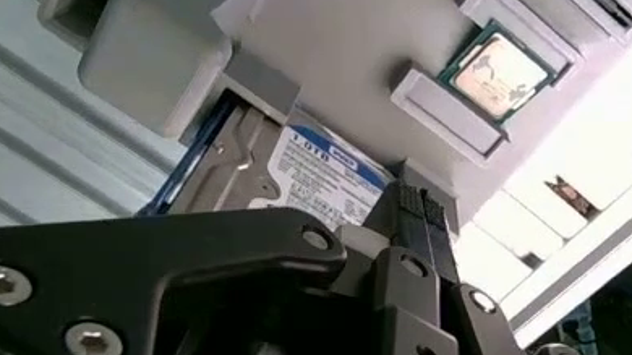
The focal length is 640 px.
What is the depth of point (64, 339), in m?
0.069
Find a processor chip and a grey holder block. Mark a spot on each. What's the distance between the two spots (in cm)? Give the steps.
Processor chip: pixel (495, 75), depth ≈ 28.0 cm
Grey holder block: pixel (420, 94), depth ≈ 28.7 cm
Difference in the image plane ≈ 3.3 cm
Depth difference = 28.7 - 28.0 = 0.7 cm
Distance = √(difference in the image plane² + depth difference²) = √(3.3² + 0.7²) = 3.4 cm
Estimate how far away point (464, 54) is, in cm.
27.9
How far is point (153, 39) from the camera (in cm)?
15.2
